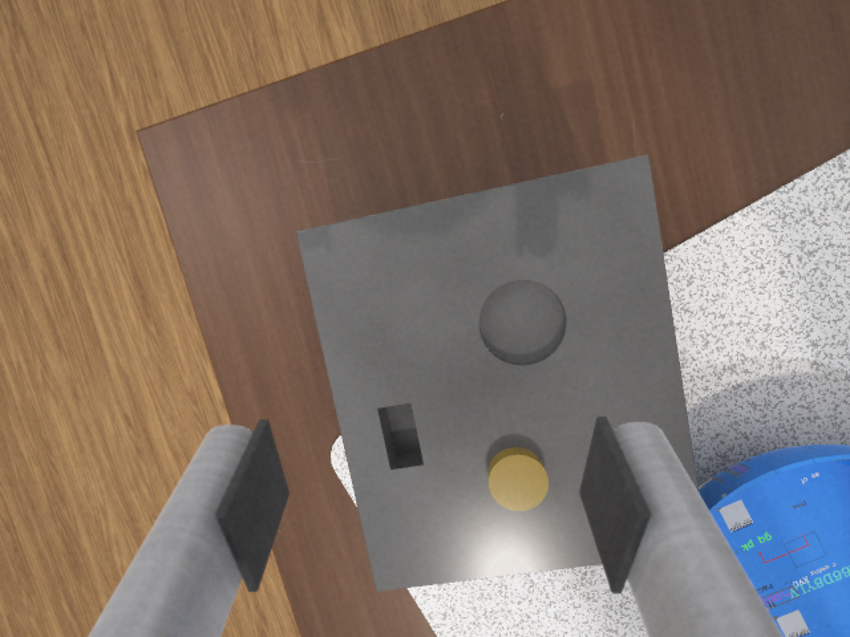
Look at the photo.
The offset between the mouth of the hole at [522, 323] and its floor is 0.004 m.
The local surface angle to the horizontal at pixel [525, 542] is 0°.
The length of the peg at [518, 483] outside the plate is 0.006 m.
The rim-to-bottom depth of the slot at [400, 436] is 0.013 m.
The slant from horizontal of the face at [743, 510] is 0°.
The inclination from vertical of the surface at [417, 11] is 90°.
